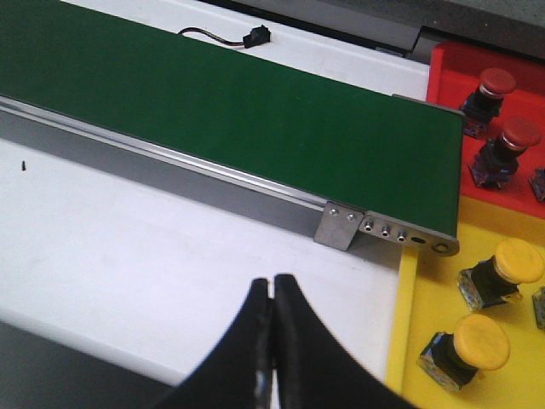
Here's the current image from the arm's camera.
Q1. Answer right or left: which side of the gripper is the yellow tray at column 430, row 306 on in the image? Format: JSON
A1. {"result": "right"}

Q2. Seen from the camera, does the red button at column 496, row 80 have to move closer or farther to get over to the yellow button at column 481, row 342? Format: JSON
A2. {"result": "closer"}

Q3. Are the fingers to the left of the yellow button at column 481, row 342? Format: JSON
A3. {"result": true}

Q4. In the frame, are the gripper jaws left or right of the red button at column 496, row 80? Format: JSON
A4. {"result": "left"}

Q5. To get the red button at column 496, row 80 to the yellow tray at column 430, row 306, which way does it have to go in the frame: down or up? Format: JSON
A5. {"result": "down"}

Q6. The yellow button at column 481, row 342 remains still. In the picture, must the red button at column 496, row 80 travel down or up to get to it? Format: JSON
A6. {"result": "down"}

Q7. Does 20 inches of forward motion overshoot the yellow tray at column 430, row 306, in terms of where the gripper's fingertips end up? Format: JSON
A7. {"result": true}

